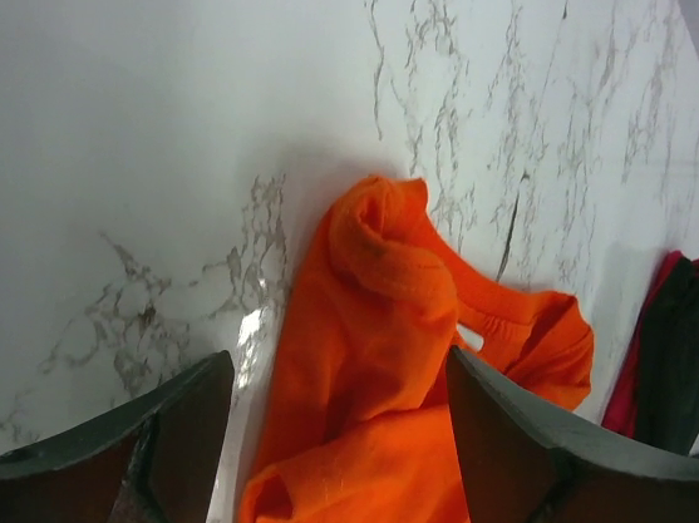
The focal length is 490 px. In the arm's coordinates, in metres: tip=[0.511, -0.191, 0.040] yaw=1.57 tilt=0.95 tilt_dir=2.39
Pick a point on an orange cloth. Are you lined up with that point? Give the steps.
Orange cloth: pixel (354, 511)
Going straight down, the gripper lands at: (300, 347)
Gap right in the picture: about 0.017 m
Gap up in the picture: about -0.067 m
Picture right, in the arm's axes = (cos(yaw), sin(yaw)) = (cos(1.57), sin(1.57)) = (0.001, 1.000)
Picture up, in the arm's axes = (-sin(yaw), cos(yaw)) = (-1.000, 0.001)
Move = gap right * picture right + gap up * picture up = 0.017 * (0.001, 1.000) + (-0.067) * (-1.000, 0.001) = (0.067, 0.017) m
New position = tip + move = (0.511, -0.191) + (0.067, 0.017) = (0.578, -0.174) m
Distance to move = sqrt(0.067^2 + 0.017^2) = 0.069 m
Lined up (within 0.02 m)? 0.069 >= 0.02, so no
